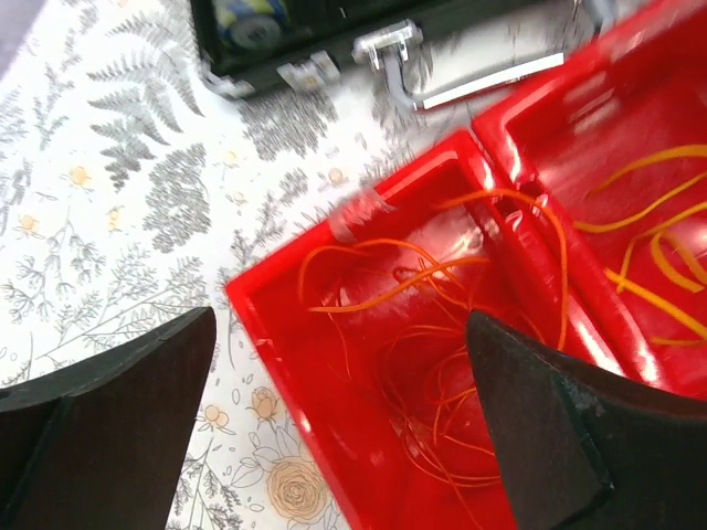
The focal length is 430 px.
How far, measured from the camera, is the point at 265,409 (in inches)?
10.58

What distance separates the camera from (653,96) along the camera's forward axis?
0.681 feet

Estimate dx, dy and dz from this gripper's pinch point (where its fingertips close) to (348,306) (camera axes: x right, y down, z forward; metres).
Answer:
(0.003, 0.002, 0.078)

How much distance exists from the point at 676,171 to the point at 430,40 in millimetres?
140

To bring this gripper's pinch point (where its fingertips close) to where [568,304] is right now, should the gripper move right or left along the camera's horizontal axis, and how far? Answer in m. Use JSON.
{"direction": "right", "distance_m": 0.079}

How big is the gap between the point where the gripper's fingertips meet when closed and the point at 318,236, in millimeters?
41

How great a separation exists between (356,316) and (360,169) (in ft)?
0.28

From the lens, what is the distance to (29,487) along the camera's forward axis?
0.209 ft

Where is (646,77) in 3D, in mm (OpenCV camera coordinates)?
(136, -86, 193)

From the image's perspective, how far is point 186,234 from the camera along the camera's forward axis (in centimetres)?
28.3

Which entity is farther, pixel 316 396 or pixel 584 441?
pixel 316 396

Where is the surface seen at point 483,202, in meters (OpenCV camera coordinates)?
(0.052, -0.025, 0.162)

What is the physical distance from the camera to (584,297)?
14.9 cm

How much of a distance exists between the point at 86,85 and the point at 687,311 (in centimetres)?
39.2

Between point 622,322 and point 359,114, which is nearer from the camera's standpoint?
point 622,322

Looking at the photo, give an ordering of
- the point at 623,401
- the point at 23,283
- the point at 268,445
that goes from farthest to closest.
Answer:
1. the point at 23,283
2. the point at 268,445
3. the point at 623,401

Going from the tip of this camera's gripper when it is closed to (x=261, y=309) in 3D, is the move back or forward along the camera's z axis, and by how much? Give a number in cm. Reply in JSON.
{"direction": "forward", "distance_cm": 3.6}

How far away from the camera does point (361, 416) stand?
0.703 feet

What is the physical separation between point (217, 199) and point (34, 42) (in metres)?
0.20

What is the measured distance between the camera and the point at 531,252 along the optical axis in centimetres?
15.4

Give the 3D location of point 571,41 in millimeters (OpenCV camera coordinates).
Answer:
(117, -118, 221)

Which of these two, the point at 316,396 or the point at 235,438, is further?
the point at 235,438

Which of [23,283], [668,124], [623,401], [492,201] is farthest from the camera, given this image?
[23,283]

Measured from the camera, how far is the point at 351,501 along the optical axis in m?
0.17

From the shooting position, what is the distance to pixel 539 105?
0.508ft

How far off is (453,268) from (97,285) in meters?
0.24

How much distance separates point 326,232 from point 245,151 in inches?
4.97
